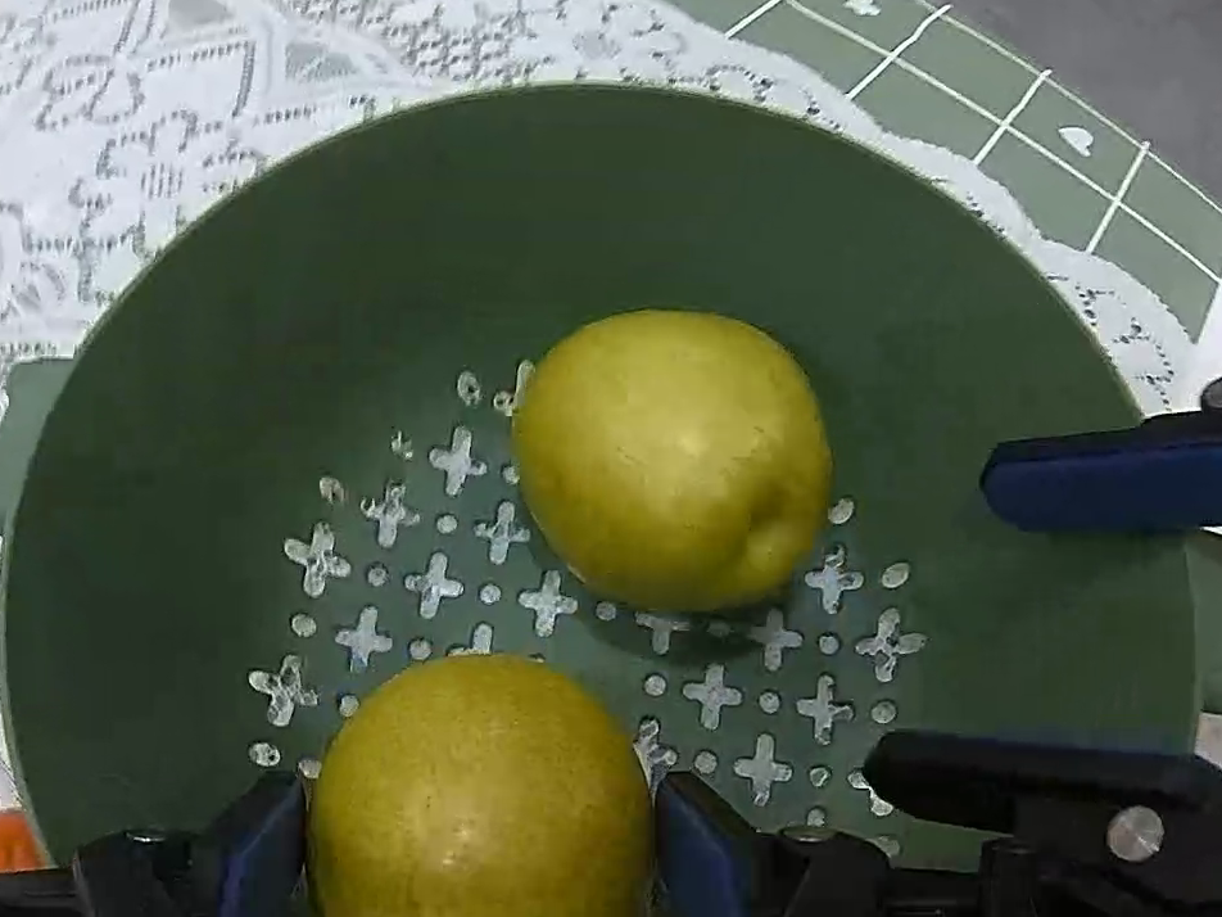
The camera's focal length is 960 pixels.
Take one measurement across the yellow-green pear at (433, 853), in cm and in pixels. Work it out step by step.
Actual size: about 5.3 cm
Edges: (309, 853), (654, 853)
Size in pixels = 654 - 309 = 345 px
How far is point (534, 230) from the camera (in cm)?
20.0
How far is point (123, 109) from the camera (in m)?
0.299
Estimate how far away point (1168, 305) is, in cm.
25.6
